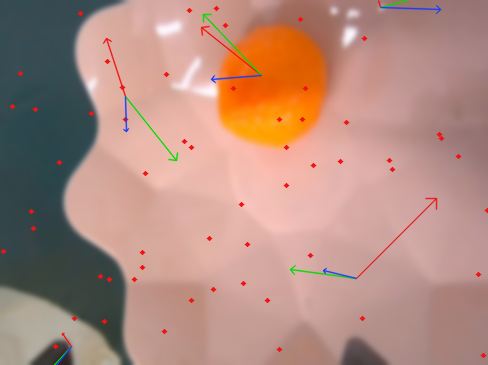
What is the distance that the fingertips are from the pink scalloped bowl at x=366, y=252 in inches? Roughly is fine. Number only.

4

